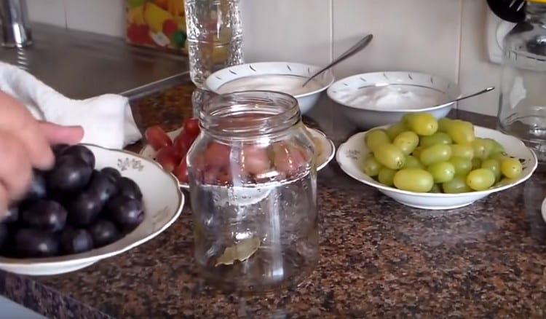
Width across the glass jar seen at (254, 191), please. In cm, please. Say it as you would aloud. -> eleven centimetres
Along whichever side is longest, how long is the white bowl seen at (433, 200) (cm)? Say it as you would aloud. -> nineteen centimetres
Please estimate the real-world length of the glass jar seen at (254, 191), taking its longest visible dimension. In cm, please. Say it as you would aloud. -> eighteen centimetres
